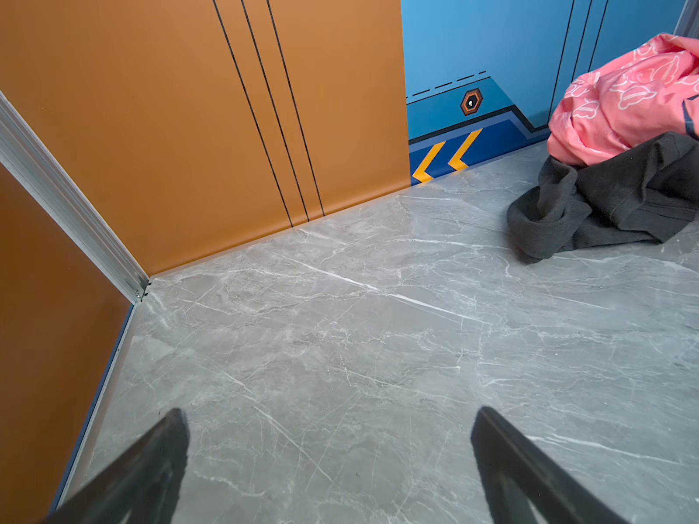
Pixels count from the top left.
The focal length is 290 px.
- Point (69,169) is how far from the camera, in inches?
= 17.9
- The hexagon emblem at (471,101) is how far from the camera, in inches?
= 23.1
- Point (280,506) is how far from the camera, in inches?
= 10.6
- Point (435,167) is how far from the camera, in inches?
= 25.5
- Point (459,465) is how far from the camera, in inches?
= 10.6
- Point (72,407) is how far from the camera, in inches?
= 15.6
